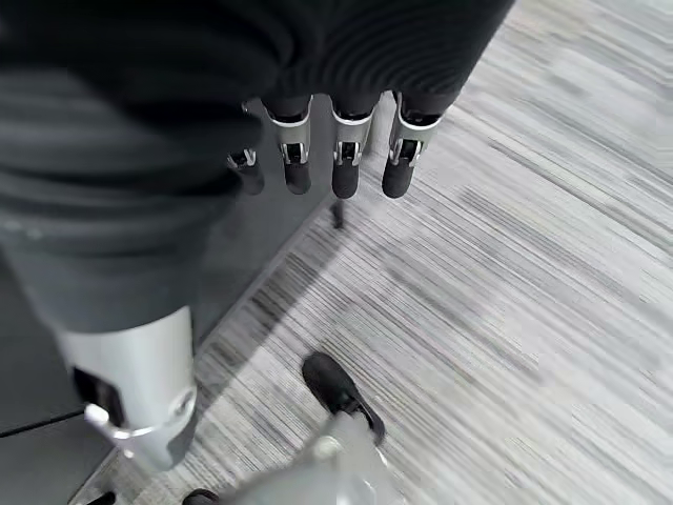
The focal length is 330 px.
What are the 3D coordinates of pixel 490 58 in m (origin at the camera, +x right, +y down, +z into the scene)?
(0.359, -0.440, 0.698)

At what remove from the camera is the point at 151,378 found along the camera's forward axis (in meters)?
0.07

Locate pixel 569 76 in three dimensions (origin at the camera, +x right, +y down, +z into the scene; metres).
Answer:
(0.505, -0.388, 0.668)

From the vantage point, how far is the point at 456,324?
1.862ft

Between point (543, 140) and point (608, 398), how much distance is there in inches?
18.35

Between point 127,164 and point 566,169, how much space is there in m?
0.77

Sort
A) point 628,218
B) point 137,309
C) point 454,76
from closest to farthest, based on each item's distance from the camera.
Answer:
point 137,309
point 454,76
point 628,218

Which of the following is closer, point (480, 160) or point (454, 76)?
point (454, 76)

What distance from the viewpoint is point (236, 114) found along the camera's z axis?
0.199ft

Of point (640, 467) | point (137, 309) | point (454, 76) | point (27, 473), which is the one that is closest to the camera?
point (137, 309)

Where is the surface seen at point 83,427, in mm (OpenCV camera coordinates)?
(-205, 139, 288)

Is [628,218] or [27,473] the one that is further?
[628,218]

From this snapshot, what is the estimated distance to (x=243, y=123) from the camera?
0.208 ft

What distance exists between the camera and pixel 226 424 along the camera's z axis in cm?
57.6

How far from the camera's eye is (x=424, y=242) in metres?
0.61

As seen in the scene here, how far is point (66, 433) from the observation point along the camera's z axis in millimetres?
271

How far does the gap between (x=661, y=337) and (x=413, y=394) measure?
1.333 feet

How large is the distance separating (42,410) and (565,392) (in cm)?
65.7

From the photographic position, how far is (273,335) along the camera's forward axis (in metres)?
0.60

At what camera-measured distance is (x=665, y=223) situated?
0.57 m

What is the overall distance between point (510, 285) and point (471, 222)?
0.428ft

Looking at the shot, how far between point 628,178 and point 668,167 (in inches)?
3.04

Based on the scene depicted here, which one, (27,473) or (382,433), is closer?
(27,473)
